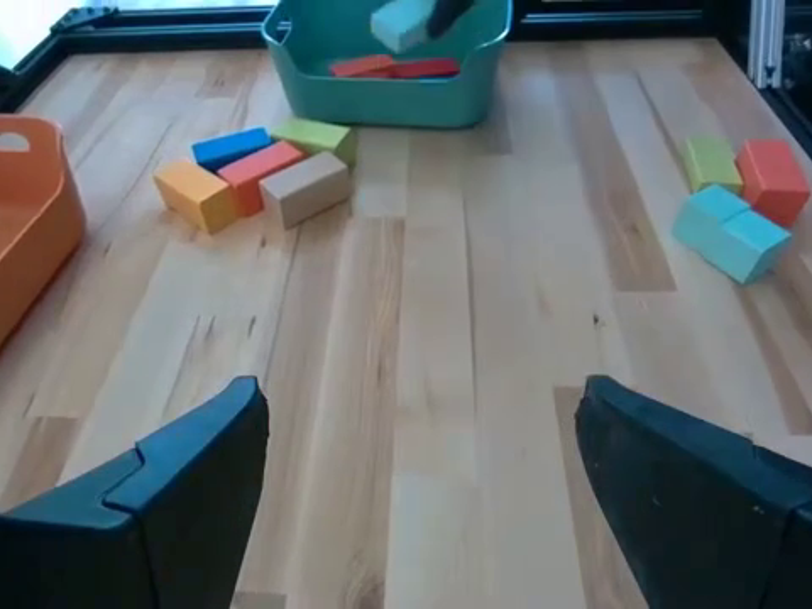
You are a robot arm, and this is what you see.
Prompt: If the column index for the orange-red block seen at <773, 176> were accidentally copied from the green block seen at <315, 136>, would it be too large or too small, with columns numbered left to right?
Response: Too small.

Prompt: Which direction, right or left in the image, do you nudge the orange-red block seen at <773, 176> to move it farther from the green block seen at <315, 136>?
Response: Right.

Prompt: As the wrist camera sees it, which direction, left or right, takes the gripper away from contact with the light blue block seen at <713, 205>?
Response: Left.

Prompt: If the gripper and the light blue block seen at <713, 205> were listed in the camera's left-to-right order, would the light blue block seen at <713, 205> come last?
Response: Yes.

